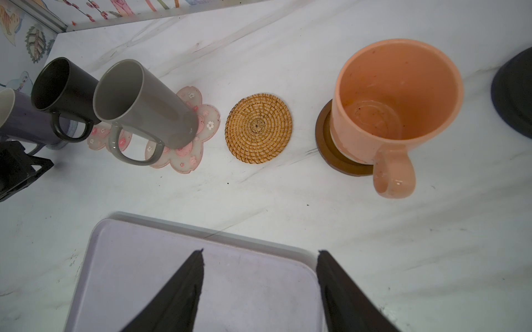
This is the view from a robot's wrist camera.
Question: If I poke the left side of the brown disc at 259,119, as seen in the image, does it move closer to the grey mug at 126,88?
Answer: no

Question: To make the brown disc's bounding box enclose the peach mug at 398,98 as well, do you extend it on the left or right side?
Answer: right

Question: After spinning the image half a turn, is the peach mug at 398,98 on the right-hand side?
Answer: no

